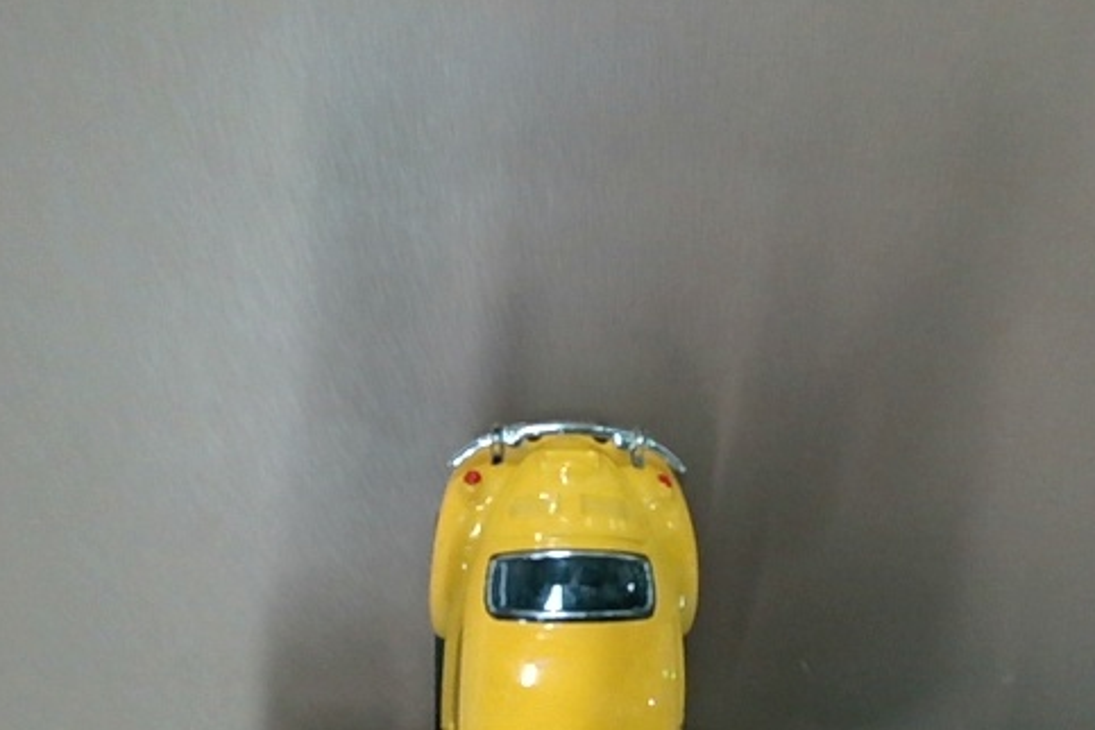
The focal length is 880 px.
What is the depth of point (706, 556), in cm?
16.4
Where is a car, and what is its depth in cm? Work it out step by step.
Position in the image: (565, 554)
Endpoints: (439, 710), (683, 713)
Apparent span = √((683 - 439)² + (713 - 710)²) = 244 px
Physical span ≈ 4.0 cm
Depth = focal length · physical span / apparent span = 880 · 4.0 / 244 = 14.4 cm
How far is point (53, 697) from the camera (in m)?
0.156
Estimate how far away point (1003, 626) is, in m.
0.170
